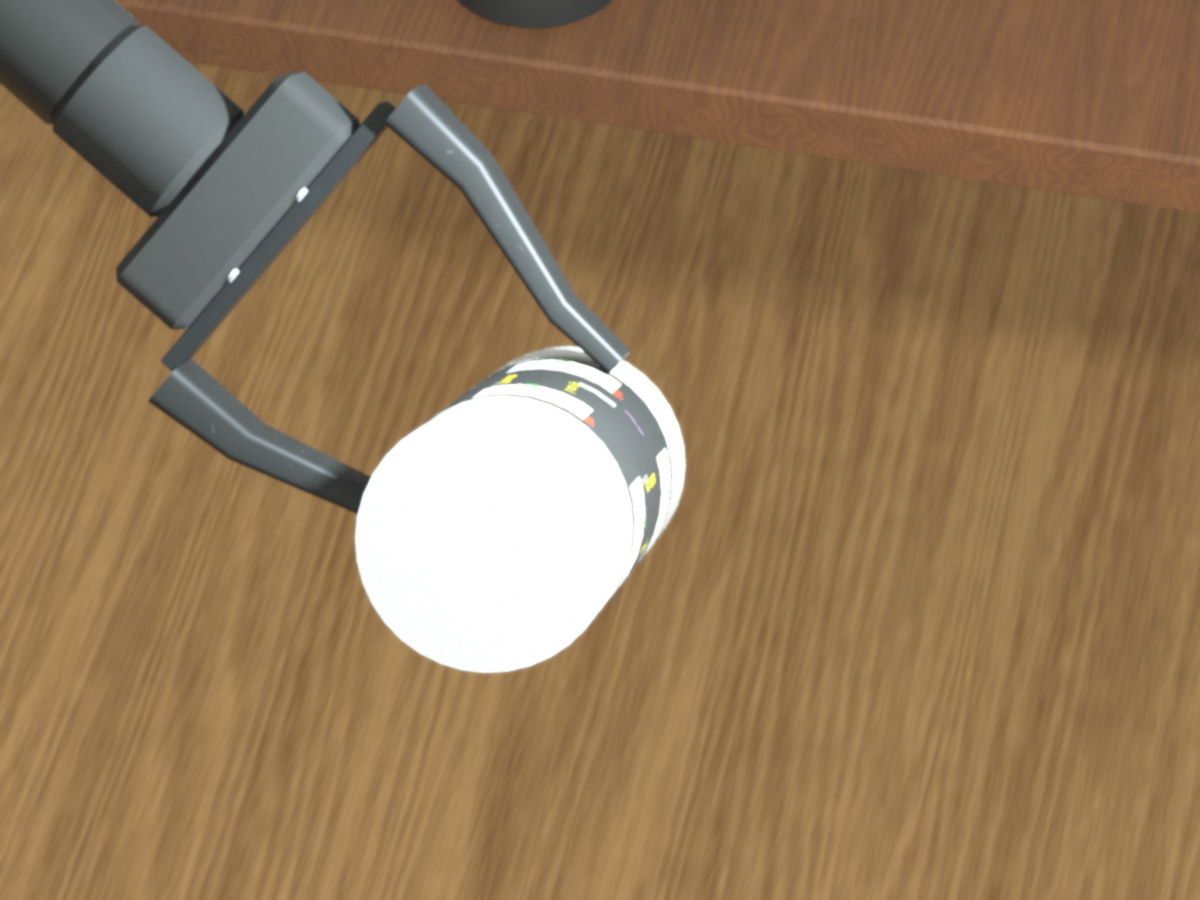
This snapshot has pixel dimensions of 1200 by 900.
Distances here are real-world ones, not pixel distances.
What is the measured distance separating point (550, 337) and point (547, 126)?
0.19 m

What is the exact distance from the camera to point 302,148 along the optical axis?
62.55 inches

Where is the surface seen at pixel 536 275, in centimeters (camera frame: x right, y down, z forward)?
(-2.0, -5.5, 159.0)

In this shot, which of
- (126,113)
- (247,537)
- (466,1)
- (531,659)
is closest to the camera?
(531,659)

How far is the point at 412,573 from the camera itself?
146.5 cm

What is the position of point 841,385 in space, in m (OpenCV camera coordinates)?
(0.149, -0.040, 3.122)

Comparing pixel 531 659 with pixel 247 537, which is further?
pixel 247 537

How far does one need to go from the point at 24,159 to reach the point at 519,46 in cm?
122.9

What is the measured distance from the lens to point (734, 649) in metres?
2.97

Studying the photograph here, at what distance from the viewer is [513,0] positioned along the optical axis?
2.07m

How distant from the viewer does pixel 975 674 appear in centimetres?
295.8

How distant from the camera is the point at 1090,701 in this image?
115.90 inches

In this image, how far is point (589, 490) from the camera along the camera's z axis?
1455 millimetres

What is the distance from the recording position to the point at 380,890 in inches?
112.04

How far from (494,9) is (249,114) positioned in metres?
0.50

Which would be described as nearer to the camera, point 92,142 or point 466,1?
point 92,142

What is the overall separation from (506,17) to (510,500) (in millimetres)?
651

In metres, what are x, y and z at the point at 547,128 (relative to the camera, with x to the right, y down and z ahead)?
(-0.034, -0.208, 3.283)

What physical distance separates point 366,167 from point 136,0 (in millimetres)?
1159

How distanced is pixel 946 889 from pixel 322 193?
132.0cm

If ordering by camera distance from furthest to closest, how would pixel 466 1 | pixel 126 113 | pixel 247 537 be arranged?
pixel 247 537, pixel 466 1, pixel 126 113

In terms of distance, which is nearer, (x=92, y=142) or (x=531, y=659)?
(x=531, y=659)

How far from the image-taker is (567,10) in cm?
207.8
